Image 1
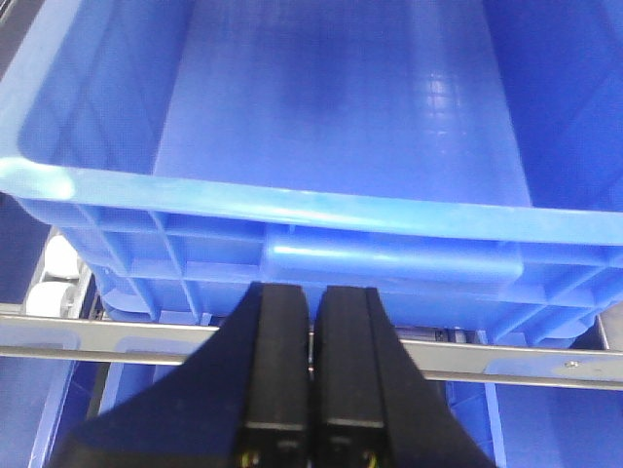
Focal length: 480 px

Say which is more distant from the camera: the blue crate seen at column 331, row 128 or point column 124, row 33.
blue crate seen at column 331, row 128
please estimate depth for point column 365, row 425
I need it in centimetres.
7.5
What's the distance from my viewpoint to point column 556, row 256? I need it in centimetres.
21.4
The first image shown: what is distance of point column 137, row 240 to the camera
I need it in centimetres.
23.3
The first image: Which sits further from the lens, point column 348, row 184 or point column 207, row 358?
point column 348, row 184
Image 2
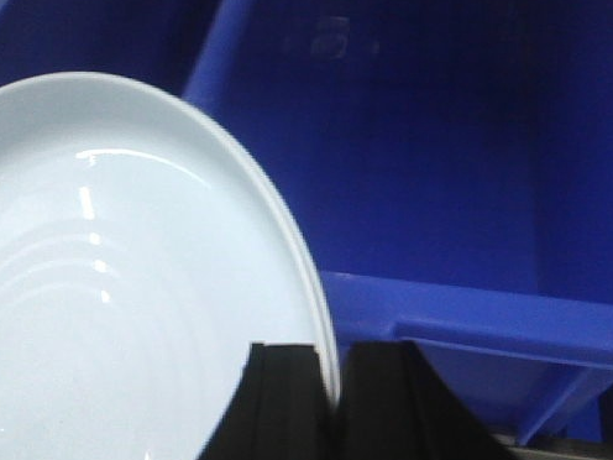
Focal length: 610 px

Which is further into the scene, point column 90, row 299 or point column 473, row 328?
point column 473, row 328
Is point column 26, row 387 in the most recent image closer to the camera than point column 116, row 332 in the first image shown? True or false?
true
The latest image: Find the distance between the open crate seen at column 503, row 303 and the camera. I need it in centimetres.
21.1
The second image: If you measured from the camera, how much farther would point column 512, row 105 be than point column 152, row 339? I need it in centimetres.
33.9
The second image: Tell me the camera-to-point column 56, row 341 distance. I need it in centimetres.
16.0
